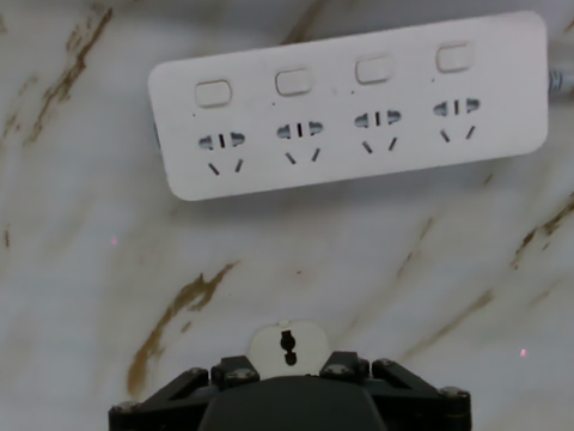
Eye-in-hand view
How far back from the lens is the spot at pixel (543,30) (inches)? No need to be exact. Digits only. 11
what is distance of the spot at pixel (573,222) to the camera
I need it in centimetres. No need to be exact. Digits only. 33
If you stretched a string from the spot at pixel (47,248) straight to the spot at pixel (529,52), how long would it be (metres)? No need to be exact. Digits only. 0.29
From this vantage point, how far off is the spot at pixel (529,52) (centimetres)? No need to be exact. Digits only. 28
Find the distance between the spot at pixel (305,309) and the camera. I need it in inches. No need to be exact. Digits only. 14
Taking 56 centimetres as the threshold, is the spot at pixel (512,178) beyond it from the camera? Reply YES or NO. NO.
